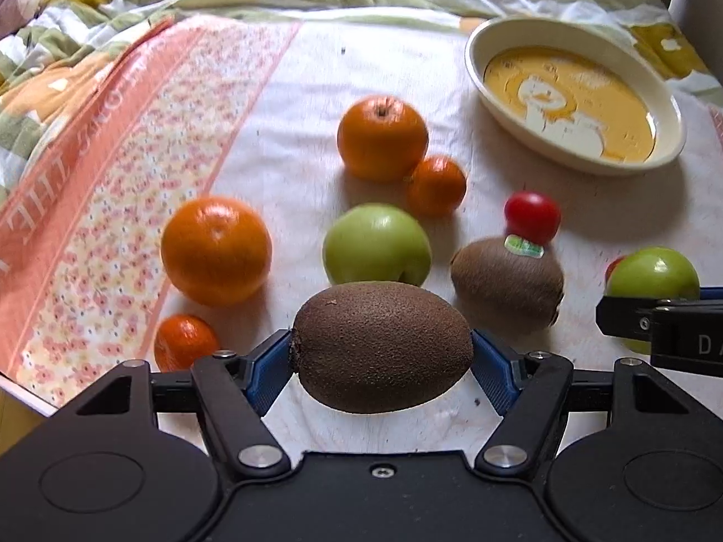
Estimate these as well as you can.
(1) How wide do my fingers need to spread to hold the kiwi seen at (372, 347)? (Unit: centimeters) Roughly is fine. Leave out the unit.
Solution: 6
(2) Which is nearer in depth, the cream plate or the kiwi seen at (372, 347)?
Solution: kiwi
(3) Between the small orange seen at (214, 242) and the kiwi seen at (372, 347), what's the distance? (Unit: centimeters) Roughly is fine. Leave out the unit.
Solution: 11
